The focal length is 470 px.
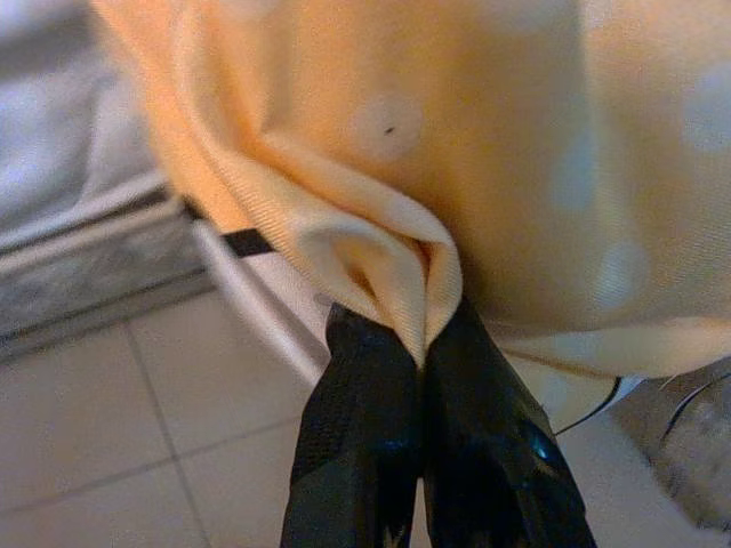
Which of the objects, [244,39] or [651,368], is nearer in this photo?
[244,39]

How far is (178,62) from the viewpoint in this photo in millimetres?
69

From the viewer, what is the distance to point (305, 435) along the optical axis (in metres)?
0.062

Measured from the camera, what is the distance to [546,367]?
0.358 ft

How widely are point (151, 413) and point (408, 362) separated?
2.555 feet

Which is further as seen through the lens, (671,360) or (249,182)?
(671,360)

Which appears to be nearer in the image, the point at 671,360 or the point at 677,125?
the point at 677,125

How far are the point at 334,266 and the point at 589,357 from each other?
69 mm

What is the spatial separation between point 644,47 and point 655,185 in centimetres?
2.0

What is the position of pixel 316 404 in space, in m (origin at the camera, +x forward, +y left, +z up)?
(0.064, 0.007, -0.018)

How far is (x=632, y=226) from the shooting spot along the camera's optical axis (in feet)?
0.241

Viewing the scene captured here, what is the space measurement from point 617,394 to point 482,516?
0.093m

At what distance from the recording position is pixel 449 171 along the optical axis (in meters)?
0.072

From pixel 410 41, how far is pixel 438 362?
0.045m

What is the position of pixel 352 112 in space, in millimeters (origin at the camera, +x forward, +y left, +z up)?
(68, 2, 24)

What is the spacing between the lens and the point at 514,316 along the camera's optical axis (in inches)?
3.27

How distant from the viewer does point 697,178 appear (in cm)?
7.0

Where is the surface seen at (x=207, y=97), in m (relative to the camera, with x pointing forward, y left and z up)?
(0.069, 0.024, 0.026)

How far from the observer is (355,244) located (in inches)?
2.73

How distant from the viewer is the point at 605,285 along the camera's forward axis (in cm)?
7.6
